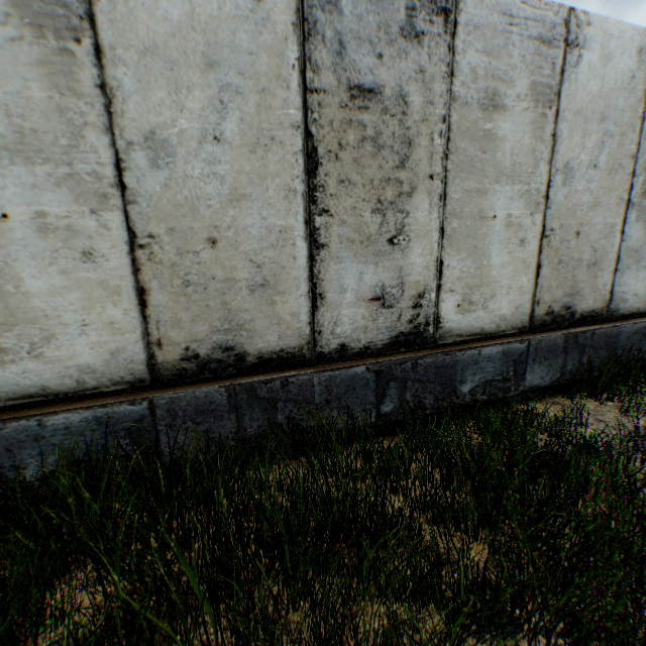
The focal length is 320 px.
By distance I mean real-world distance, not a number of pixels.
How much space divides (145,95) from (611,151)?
4.31 meters

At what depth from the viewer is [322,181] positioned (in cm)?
246

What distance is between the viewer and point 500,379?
3.49m

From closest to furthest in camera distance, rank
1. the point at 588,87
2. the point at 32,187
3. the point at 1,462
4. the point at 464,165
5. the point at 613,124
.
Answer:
the point at 32,187 → the point at 1,462 → the point at 464,165 → the point at 588,87 → the point at 613,124

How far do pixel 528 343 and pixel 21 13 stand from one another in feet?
15.3

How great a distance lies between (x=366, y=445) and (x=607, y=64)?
14.0ft

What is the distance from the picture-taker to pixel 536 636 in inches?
61.3

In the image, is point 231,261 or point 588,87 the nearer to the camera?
point 231,261

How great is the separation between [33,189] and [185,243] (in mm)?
864

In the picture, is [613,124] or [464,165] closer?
[464,165]

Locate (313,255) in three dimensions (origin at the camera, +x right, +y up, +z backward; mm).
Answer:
(-76, 532, -2561)

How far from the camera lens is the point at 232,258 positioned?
2.37 m

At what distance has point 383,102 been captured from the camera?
97.5 inches

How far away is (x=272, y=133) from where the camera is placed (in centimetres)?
227

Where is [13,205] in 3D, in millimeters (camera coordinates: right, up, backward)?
(-1828, 695, -1908)

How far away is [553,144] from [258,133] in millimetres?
2804

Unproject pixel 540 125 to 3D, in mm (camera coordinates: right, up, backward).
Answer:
(2012, 1826, -2988)

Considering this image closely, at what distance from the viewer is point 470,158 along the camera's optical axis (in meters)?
2.83

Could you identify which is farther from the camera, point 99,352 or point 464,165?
point 464,165

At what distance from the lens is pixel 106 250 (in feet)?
6.91

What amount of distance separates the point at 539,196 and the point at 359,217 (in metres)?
1.94

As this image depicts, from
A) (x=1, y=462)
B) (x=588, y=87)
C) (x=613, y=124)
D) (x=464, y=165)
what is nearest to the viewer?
(x=1, y=462)

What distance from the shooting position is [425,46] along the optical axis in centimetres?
249
